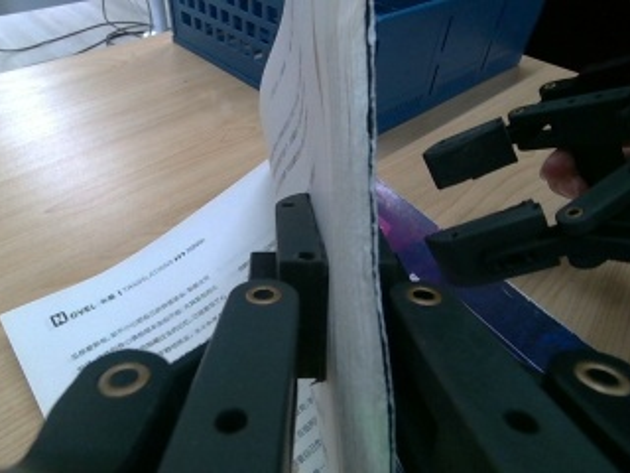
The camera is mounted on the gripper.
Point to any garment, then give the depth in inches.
garment not visible
